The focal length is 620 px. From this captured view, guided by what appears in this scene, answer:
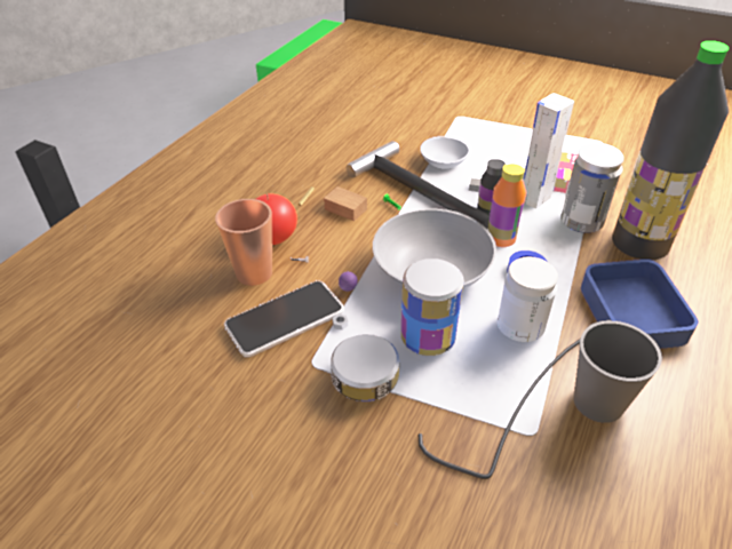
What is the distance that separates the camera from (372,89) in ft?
4.451

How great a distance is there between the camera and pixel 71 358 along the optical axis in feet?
2.650

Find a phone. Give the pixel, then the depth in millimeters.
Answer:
[283, 318], 841 millimeters

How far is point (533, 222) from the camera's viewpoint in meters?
1.001

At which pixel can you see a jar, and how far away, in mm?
(527,299), 758 mm

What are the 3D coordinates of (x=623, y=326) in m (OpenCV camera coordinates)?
(0.297, 0.060, 0.709)

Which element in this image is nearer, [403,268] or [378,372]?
[378,372]

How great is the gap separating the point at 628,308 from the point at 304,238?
0.491m

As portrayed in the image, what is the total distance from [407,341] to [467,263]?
18.6 centimetres

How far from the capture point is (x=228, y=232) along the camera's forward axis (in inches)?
32.55

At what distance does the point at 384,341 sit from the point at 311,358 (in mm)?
102

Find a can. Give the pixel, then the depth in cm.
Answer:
(365,367), 74.3 cm

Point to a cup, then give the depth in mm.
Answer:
[249,244], 840 mm

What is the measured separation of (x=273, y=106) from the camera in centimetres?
130.5

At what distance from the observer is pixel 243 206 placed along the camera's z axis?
0.881 meters

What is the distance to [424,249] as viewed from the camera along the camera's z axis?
947 mm

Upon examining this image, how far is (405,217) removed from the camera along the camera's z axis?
944 millimetres

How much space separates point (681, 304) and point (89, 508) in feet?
2.515

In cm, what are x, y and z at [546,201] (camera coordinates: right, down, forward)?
(30.4, -12.2, 103.8)

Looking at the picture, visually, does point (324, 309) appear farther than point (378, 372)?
Yes

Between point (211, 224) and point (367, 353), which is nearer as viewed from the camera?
point (367, 353)
